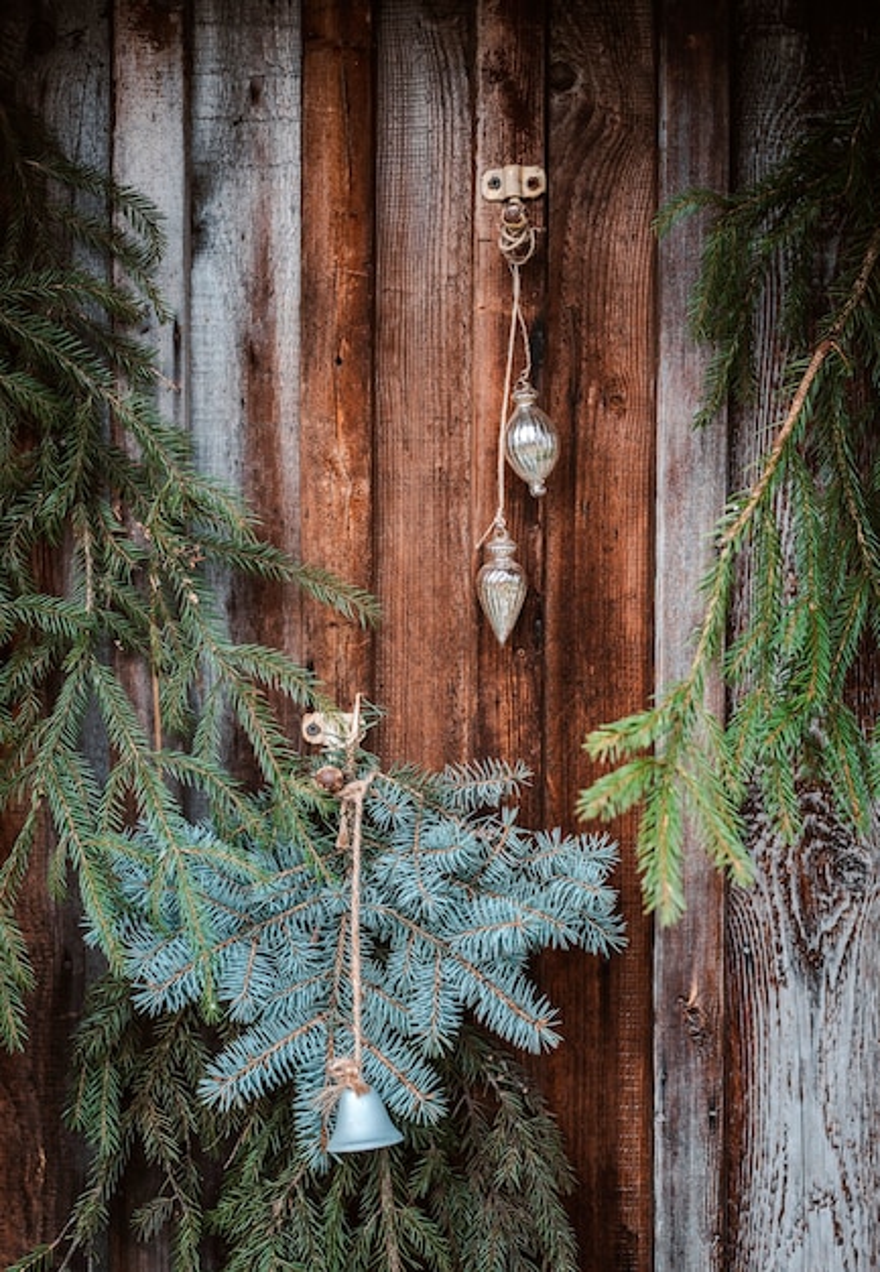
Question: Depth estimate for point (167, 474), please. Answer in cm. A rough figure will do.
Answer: I'd say 121 cm.

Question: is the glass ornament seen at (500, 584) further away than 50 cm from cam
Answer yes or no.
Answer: Yes.

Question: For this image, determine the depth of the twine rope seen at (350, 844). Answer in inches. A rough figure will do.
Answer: Maybe 46 in.

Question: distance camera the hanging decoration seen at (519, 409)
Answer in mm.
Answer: Approximately 1220 mm.

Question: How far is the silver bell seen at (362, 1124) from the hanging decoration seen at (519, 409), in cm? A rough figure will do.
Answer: The distance is about 49 cm.

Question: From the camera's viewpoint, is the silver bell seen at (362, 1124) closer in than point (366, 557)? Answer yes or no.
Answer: Yes.

